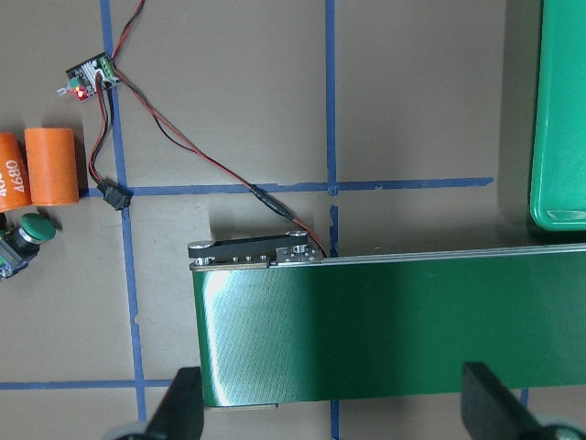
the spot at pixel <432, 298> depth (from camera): 432mm
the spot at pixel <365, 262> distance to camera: 427mm
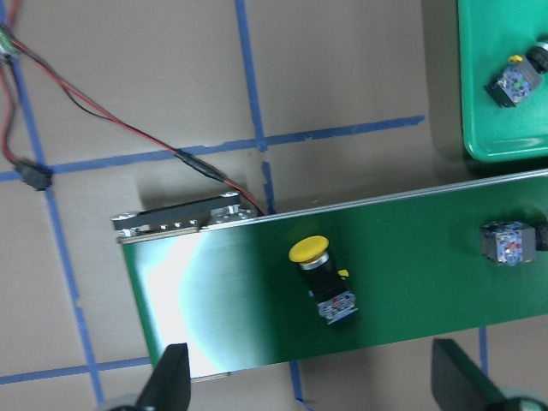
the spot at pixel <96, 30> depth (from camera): 408mm
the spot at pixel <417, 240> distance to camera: 390mm
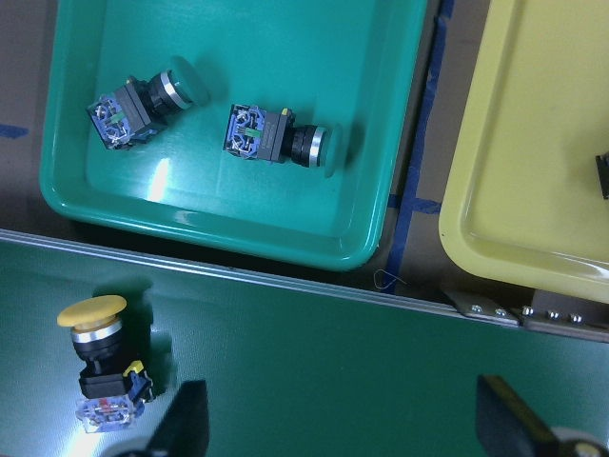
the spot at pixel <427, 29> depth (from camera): 311mm
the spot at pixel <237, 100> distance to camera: 327mm
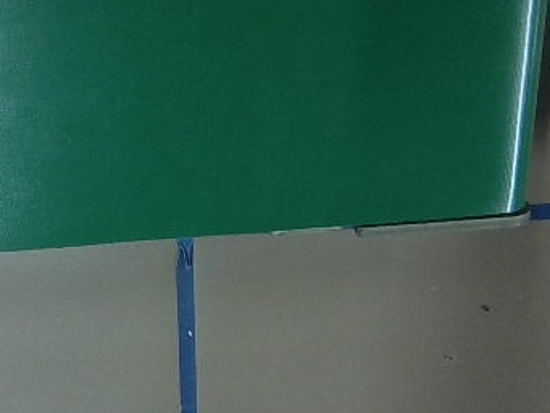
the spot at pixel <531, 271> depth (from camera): 454mm
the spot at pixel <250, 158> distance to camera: 326mm
